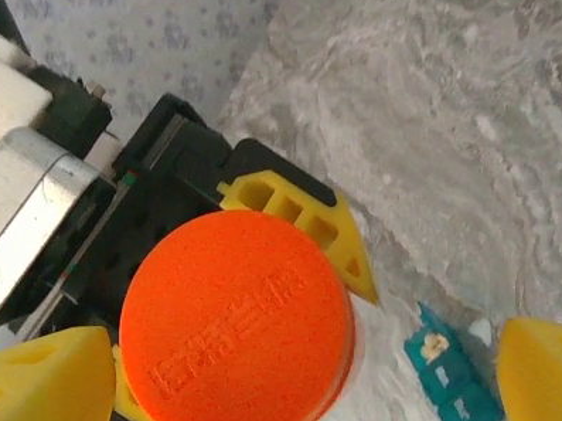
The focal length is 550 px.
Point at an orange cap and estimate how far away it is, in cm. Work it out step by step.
Location: (238, 315)
Edge pixels: (123, 364), (346, 296)
Size in pixels = √((346 − 123)² + (364 − 296)²) = 233 px
True size ≈ 4.7 cm
Depth = focal length × true size ÷ size in pixels = 550 × 4.7 ÷ 233 = 11.1 cm
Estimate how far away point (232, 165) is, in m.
0.186
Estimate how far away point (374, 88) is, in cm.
63.5
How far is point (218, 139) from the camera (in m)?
0.191
